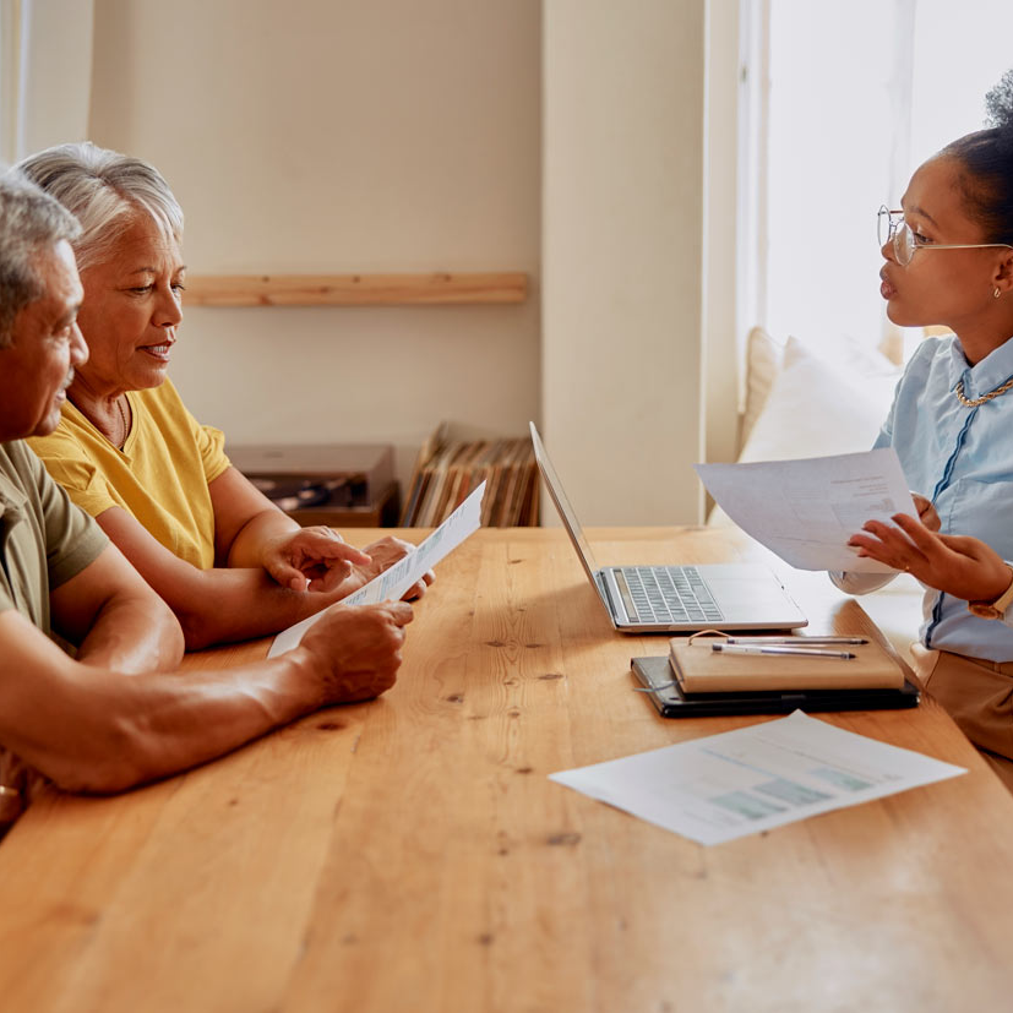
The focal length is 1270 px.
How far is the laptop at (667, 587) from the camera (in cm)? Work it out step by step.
Edges: (534, 451), (807, 623)
Physical span parallel to the image plane: about 43.3 cm
Span in the image = sqrt((807 - 534)^2 + (623 - 451)^2) = 323 px
Distance from the camera = focal length * physical span / span in the image = 1270 * 43.3 / 323 = 170.3 cm
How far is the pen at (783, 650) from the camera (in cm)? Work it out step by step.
Edges: (711, 647), (855, 655)
Physical span parallel to the image plane: about 15.6 cm
Span in the image = sqrt((855 - 711)^2 + (655 - 647)^2) = 144 px
Distance from the camera = focal length * physical span / span in the image = 1270 * 15.6 / 144 = 137.6 cm
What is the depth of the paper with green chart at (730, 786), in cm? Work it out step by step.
Edges: (550, 776), (963, 768)
Physical span parallel to the image plane: about 36.1 cm
Span in the image = sqrt((963 - 550)^2 + (776 - 768)^2) = 413 px
Distance from the camera = focal length * physical span / span in the image = 1270 * 36.1 / 413 = 111.0 cm
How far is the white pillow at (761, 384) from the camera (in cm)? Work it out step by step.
Edges: (752, 328), (744, 447)
Physical span parallel to the image plane: about 34.5 cm
Span in the image = sqrt((752 - 744)^2 + (447 - 328)^2) = 119 px
Distance from the camera = focal length * physical span / span in the image = 1270 * 34.5 / 119 = 368.2 cm
